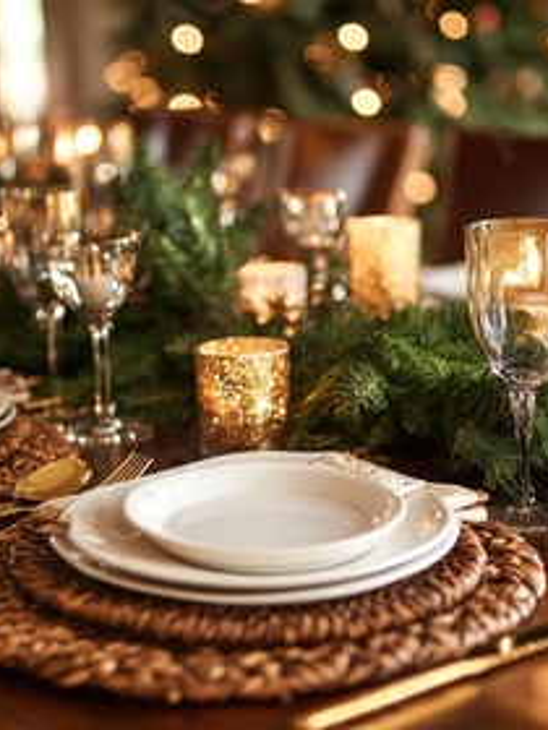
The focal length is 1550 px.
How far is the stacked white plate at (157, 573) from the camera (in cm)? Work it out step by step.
Edge pixels: (51, 530), (458, 527)
True span ≈ 28.7 cm
Span in the image = √((458 − 51)² + (530 − 527)²) = 407 px
Depth = focal length × true span ÷ span in the image = 1550 × 28.7 ÷ 407 = 109.3 cm
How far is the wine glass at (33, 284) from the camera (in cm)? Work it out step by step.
Edge pixels: (38, 186), (54, 420)
True span ≈ 25.3 cm
Span in the image = √((54 − 38)² + (420 − 186)²) = 235 px
Depth = focal length × true span ÷ span in the image = 1550 × 25.3 ÷ 235 = 166.9 cm
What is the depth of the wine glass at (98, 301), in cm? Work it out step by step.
Edge pixels: (93, 238), (104, 446)
True span ≈ 20.6 cm
Span in the image = √((104 − 93)² + (446 − 238)²) = 208 px
Depth = focal length × true span ÷ span in the image = 1550 × 20.6 ÷ 208 = 153.5 cm
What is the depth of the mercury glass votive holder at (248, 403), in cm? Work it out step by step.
Edge pixels: (240, 336), (240, 451)
True span ≈ 10.6 cm
Span in the image = 451 − 336 = 115 px
Depth = focal length × true span ÷ span in the image = 1550 × 10.6 ÷ 115 = 142.9 cm
